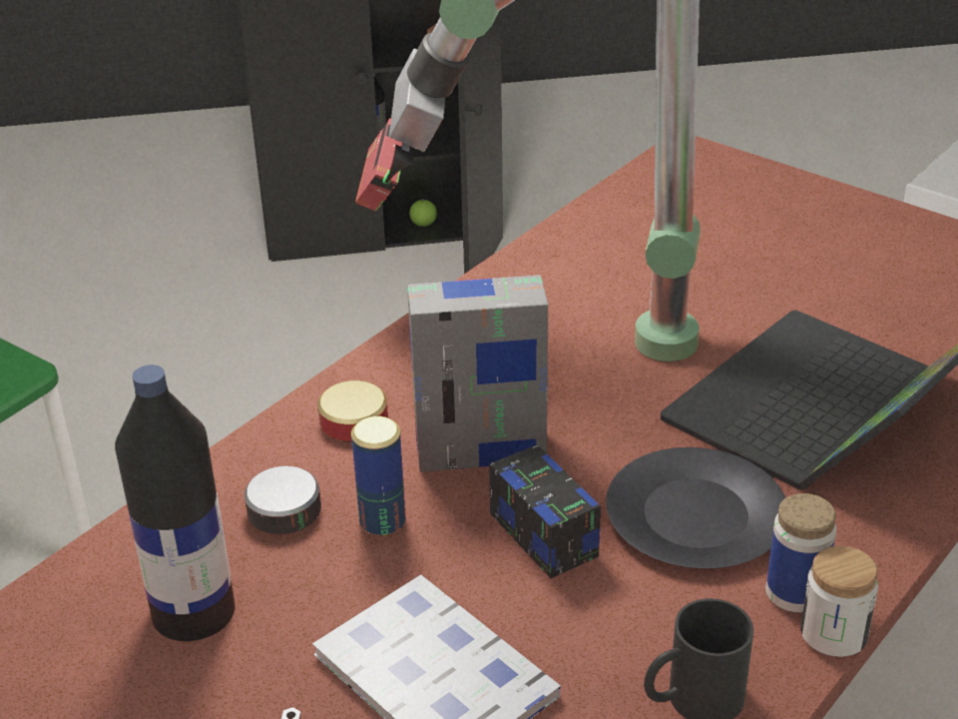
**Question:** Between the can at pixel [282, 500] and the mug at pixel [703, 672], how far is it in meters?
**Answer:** Approx. 0.52 m

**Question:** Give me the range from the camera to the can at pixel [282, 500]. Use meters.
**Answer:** Approx. 1.61 m

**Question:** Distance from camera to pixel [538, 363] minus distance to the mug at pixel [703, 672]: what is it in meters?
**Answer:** Approx. 0.28 m

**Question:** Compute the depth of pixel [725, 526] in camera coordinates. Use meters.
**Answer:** Approx. 1.61 m

